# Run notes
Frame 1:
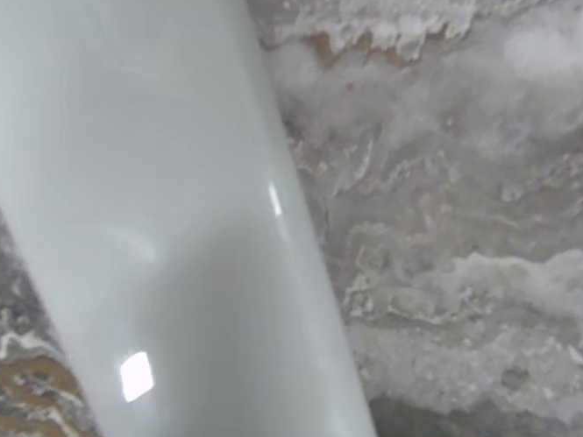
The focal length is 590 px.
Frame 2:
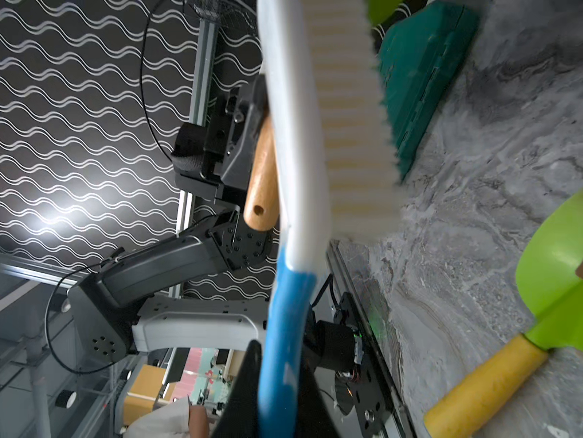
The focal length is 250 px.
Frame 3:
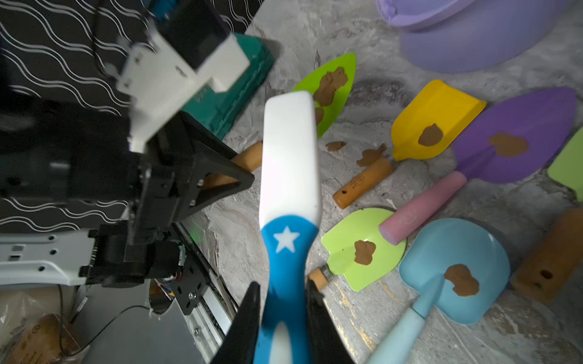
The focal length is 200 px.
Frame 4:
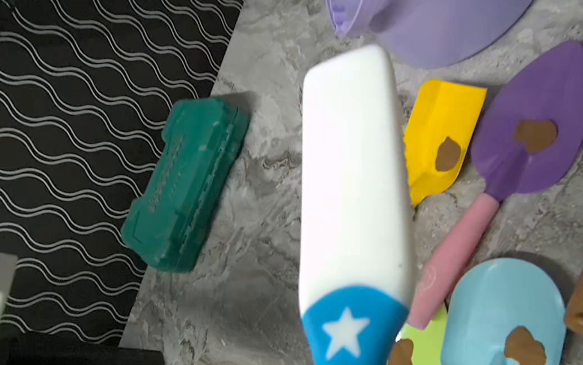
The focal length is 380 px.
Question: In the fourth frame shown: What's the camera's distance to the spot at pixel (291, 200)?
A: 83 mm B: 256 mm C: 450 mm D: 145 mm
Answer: C

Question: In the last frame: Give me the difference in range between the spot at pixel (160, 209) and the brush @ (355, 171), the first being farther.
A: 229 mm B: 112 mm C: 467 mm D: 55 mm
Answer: C

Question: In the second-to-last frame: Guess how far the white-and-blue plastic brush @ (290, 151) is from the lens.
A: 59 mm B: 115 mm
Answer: B

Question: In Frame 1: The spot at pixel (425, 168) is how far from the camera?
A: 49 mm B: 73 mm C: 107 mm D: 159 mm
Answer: C

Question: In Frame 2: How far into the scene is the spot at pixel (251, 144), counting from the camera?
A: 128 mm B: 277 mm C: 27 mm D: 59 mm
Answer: A

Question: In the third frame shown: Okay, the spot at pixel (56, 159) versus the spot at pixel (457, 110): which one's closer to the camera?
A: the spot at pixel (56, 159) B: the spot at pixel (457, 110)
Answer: A

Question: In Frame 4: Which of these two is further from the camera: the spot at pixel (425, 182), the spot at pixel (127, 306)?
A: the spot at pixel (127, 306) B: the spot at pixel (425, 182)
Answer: A

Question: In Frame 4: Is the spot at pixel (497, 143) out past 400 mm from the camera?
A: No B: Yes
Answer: A

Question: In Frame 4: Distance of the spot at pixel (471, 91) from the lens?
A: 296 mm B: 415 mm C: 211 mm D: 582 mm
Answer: A

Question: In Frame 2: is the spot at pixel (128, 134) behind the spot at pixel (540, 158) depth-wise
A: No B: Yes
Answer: B

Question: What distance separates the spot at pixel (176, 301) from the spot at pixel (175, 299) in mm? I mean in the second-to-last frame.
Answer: 4 mm

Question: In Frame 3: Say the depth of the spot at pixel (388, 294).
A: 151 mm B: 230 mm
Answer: B

